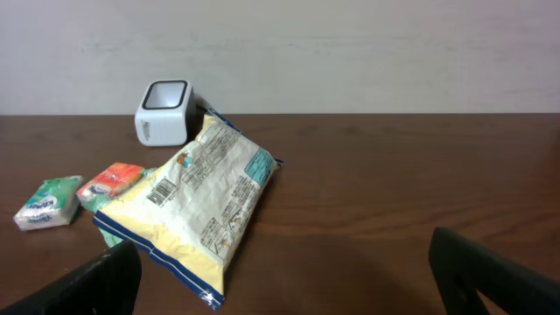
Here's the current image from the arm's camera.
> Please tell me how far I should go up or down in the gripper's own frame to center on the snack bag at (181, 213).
Down: 8.3 cm
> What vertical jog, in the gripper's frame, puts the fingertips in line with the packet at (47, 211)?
Down: 12.3 cm
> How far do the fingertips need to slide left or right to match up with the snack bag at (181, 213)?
Left: 8.8 cm
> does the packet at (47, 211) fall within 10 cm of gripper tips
No
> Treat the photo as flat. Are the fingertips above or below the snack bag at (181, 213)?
Below
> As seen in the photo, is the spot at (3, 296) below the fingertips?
Yes
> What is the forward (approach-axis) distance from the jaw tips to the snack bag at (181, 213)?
13.9 cm
